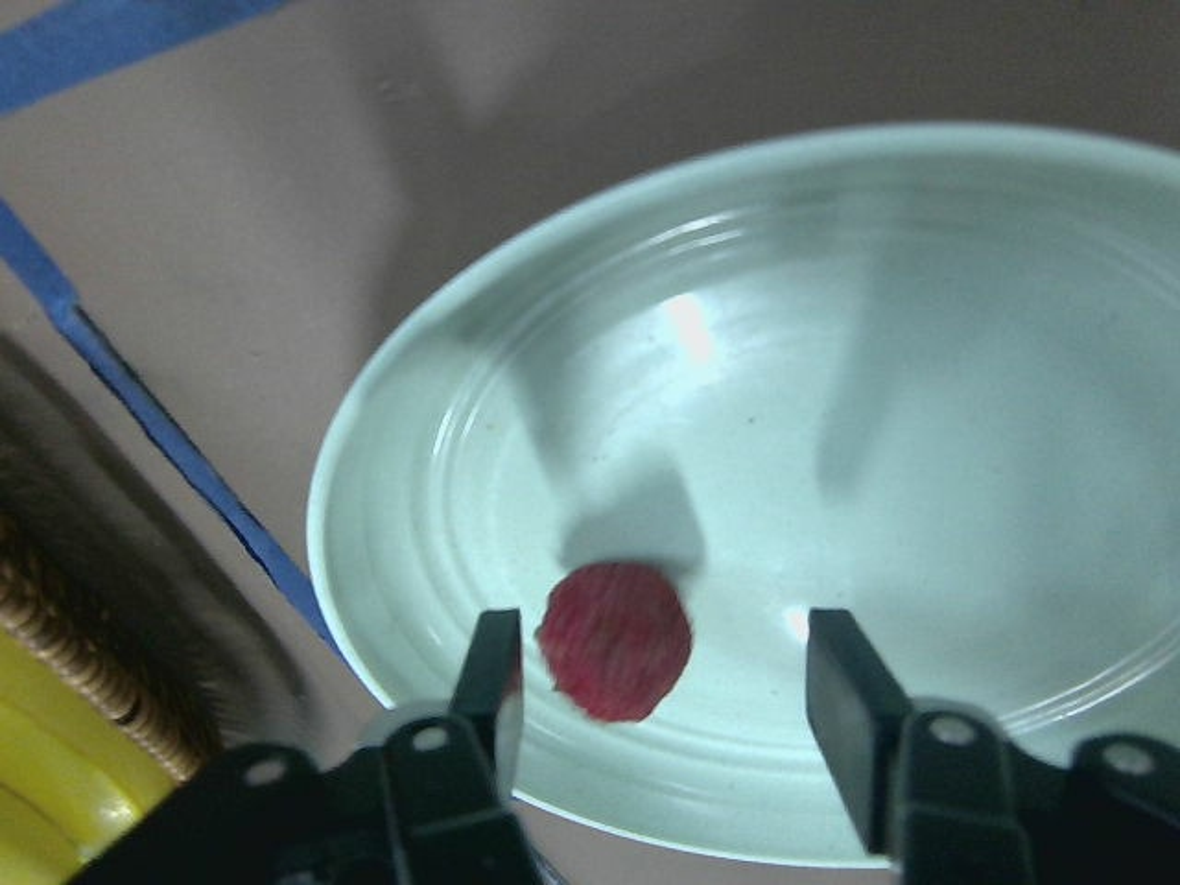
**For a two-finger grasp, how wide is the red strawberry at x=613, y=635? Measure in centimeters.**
I'd estimate 3.2 centimeters.

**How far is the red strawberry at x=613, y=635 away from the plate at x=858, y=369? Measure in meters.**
The distance is about 0.073 meters.

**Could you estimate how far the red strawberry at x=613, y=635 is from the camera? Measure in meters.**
Maybe 0.173 meters.

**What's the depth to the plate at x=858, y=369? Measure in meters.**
Depth: 0.139 meters.

